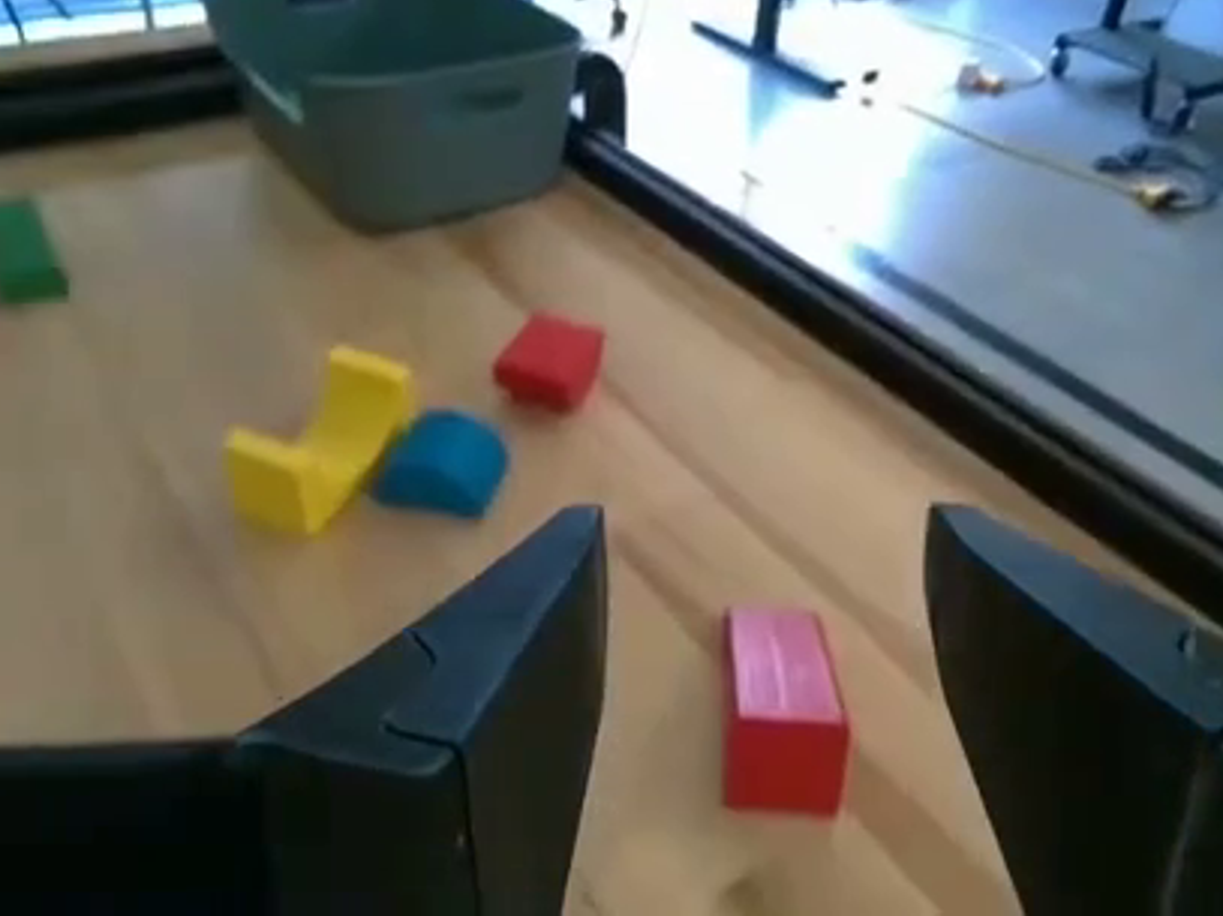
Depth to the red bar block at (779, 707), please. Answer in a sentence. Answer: The red bar block at (779, 707) appears at a camera distance of 24.7 centimeters.
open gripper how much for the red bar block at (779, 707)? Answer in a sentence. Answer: Edge to edge, the red bar block at (779, 707) spans 2.9 centimeters.
